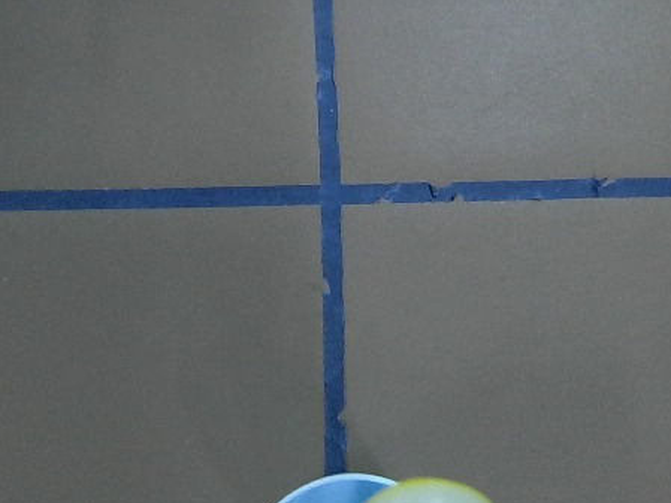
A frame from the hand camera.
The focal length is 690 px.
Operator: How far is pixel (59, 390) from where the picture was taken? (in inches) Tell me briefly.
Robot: From the viewpoint of this photo, pixel (59, 390) is 12.3 in away.
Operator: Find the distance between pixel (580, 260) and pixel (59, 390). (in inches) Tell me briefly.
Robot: Pixel (580, 260) and pixel (59, 390) sit about 9.7 in from each other.
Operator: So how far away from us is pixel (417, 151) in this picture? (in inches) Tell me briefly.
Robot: Measured from the camera, pixel (417, 151) is 13.0 in away.
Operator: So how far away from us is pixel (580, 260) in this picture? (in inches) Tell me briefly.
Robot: In camera coordinates, pixel (580, 260) has a depth of 12.7 in.
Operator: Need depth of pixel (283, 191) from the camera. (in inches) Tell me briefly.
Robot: The range from the camera to pixel (283, 191) is 12.9 in.
